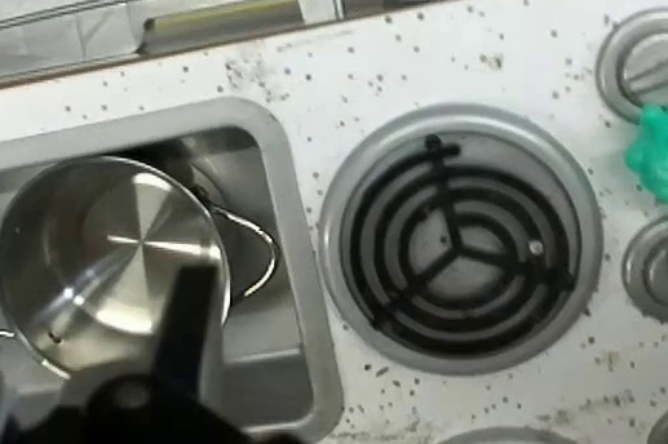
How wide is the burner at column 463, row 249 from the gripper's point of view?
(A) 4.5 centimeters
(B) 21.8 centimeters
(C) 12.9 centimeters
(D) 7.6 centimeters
C
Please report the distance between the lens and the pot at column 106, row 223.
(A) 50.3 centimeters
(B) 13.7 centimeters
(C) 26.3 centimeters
A
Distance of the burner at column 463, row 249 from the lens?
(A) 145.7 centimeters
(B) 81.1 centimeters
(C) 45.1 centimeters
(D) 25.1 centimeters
C
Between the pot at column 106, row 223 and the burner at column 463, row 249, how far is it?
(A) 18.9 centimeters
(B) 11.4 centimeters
A
